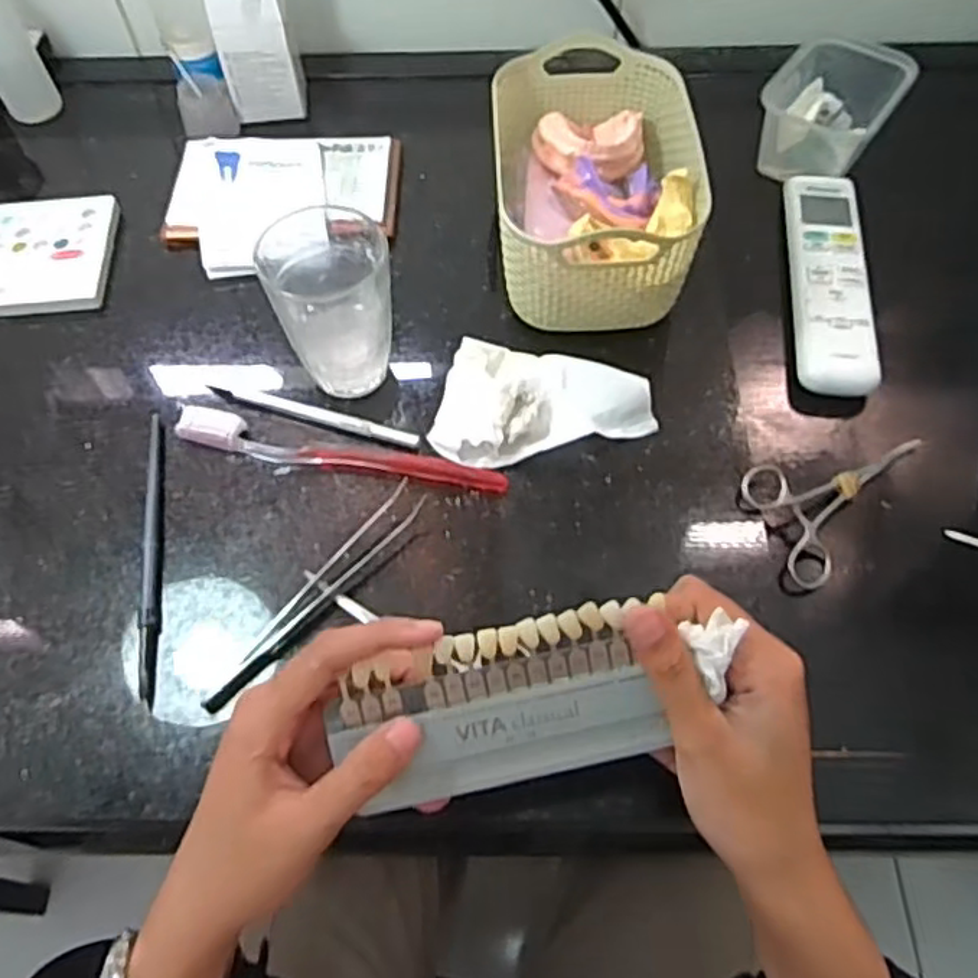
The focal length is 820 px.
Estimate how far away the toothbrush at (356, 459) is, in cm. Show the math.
Opposite edges: (178, 421), (503, 492)
Actual size across the view ≈ 18.7 cm
Size in the image = √((503 - 178)² + (492 - 421)²) = 333 px
Depth = focal length × actual size / size in the image = 820 × 18.7 / 333 = 46.0 cm
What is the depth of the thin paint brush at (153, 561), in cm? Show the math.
Opposite edges: (158, 412), (145, 705)
Actual size across the view ≈ 15.4 cm
Size in the image = √((158 - 145)² + (705 - 412)²) = 293 px
Depth = focal length × actual size / size in the image = 820 × 15.4 / 293 = 43.1 cm
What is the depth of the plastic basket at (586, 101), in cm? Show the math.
Opposite edges: (601, 39), (601, 331)
Actual size across the view ≈ 18.1 cm
Size in the image = 331 - 39 = 292 px
Depth = focal length × actual size / size in the image = 820 × 18.1 / 292 = 50.8 cm
